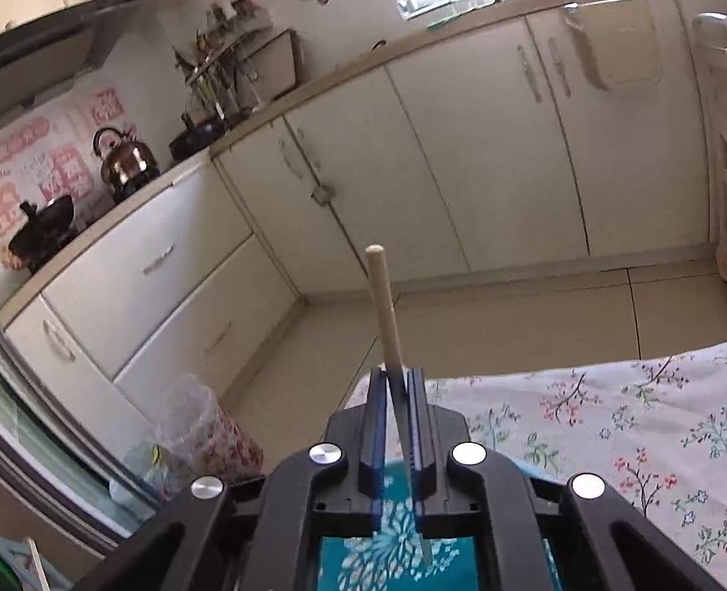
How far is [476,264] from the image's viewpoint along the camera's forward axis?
1.123 m

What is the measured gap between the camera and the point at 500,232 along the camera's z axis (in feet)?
3.321

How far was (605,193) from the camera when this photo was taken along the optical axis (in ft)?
2.594

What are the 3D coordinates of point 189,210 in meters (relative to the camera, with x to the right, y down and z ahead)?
(-0.599, -0.285, 1.181)

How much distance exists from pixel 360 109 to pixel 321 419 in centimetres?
87.1

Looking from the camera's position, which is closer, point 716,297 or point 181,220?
point 716,297

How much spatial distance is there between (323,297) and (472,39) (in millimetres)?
1100

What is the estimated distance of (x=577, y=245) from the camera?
36.42 inches

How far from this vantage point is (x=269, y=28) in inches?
52.98

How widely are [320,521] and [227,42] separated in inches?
72.93

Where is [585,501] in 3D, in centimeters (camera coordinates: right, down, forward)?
(4.3, 4.2, 5.8)

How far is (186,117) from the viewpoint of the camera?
3.966 ft

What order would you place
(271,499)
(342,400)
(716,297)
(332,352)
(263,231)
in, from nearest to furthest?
(271,499) → (716,297) → (342,400) → (332,352) → (263,231)

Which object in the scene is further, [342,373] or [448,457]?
[342,373]

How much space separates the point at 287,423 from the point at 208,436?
296mm

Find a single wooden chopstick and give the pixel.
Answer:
(382, 301)

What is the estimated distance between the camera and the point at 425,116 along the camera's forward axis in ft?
2.890

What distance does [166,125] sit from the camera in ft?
5.274
